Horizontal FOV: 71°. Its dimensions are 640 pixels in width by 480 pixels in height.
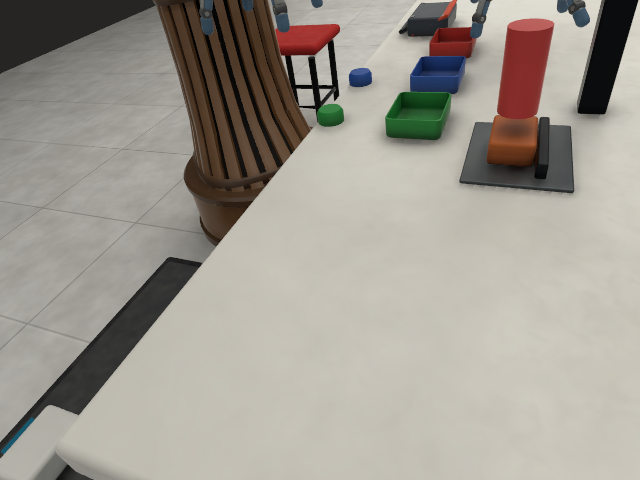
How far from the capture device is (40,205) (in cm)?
224.9

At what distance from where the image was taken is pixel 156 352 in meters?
0.453

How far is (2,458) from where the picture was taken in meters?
1.021

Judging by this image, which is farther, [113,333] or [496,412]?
[113,333]

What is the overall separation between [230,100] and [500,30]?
0.889m

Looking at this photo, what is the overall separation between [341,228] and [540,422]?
0.307 m

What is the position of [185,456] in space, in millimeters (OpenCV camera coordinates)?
(-110, 178, 365)

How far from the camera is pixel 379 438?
0.355 meters

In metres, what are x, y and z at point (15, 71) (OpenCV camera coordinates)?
(-2.985, -1.652, 4.363)

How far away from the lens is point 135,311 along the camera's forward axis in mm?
1453

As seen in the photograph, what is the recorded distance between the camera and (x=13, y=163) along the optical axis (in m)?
2.689

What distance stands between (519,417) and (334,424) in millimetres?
148

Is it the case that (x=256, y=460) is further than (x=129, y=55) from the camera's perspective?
No

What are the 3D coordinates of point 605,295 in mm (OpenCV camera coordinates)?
(278, 54, 433)

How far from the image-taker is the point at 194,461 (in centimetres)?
36.1

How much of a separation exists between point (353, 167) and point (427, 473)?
45.1 cm

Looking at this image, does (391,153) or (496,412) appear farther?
(391,153)

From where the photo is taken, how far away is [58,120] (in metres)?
3.154

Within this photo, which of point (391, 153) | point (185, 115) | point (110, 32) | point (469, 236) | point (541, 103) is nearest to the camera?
point (469, 236)

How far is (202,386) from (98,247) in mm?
1711

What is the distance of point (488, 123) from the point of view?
0.717 meters

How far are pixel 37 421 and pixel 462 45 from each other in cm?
131.7

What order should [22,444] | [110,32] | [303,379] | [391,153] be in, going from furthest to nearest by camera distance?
[110,32] > [22,444] > [391,153] > [303,379]
